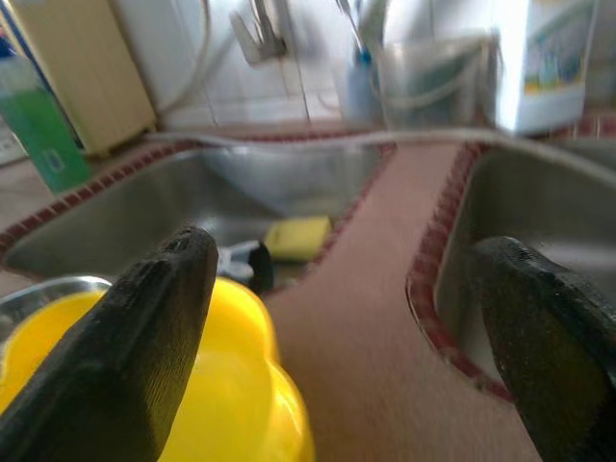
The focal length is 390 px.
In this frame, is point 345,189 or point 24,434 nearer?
point 24,434

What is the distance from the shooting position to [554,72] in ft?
1.165

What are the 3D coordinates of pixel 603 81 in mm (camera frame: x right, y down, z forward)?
(316, -153, 411)

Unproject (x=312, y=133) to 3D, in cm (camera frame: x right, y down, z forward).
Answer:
(0.7, -12.8, 54.1)

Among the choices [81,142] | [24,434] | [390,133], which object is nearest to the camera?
[24,434]

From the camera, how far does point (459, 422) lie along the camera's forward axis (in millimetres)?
161

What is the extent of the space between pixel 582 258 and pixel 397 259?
0.957ft

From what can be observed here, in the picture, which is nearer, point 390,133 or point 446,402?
point 446,402

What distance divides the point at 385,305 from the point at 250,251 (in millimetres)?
271

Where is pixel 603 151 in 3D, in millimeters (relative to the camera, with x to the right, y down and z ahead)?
(287, -70, 370)

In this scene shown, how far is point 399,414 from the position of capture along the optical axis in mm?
169

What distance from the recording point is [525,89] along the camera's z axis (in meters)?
0.364

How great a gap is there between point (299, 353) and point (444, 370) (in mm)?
74

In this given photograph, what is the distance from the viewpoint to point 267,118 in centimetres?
63.6

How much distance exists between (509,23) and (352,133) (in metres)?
0.205

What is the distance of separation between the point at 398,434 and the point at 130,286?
0.139 meters

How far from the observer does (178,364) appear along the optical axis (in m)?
0.076

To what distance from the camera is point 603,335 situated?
6.1 cm

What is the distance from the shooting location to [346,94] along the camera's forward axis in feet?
1.600

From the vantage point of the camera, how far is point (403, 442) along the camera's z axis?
0.520ft

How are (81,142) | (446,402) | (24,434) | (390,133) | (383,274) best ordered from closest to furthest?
(24,434)
(446,402)
(383,274)
(390,133)
(81,142)

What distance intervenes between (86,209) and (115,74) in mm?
250

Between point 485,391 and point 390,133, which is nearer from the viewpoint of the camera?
point 485,391
